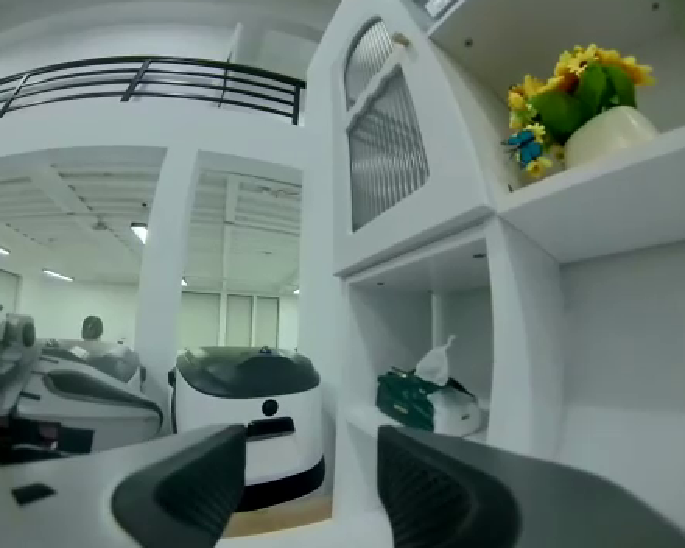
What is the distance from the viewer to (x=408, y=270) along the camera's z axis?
33.6 cm

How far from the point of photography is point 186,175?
1.306 m

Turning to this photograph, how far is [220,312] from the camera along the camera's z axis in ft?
14.332

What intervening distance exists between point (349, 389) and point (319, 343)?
2.461ft

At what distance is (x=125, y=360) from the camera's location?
535 millimetres

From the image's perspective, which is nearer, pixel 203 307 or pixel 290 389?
pixel 290 389

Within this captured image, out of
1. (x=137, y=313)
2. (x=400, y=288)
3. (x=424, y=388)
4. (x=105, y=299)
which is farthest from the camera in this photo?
(x=105, y=299)

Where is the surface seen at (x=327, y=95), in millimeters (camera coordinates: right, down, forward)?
(-58, -1181, 1406)

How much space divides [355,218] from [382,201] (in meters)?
0.074

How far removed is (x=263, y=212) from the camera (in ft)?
8.672

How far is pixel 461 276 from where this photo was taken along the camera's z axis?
35.8 cm

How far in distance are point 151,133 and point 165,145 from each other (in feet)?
0.565

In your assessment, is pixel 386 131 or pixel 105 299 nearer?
pixel 386 131

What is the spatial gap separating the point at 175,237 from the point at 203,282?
3.559m

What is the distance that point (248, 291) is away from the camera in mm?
4656

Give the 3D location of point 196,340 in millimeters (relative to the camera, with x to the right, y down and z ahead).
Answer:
(-3001, 1322, 4138)

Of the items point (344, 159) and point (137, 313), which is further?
point (137, 313)

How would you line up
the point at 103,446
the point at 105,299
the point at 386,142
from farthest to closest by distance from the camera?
the point at 105,299 > the point at 386,142 > the point at 103,446

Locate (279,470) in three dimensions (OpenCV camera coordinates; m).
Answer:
(-0.179, 0.615, 0.563)

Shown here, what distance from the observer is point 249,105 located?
6.194 ft

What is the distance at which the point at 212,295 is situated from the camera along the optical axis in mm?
4484

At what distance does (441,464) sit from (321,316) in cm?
109.8
